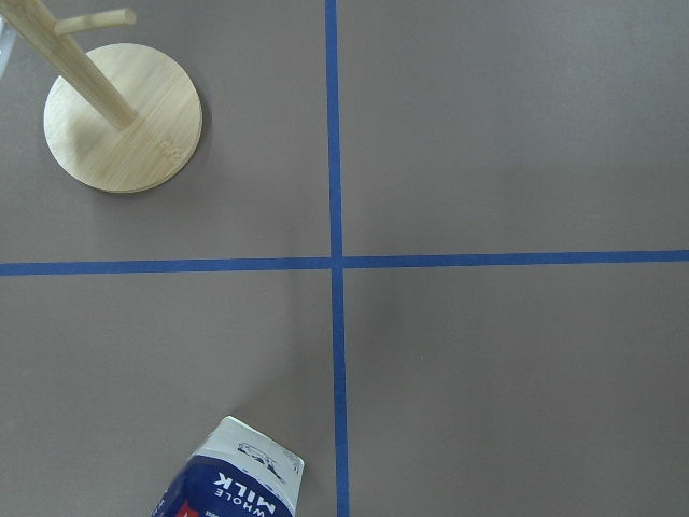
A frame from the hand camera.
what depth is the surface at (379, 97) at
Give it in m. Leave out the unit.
0.441
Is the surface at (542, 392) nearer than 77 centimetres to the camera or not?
yes
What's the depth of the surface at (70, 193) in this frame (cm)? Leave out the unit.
41.5
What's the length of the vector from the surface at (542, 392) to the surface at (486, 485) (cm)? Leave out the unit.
9.0
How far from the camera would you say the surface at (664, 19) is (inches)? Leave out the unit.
18.4
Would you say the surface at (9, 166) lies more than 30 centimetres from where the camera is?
yes
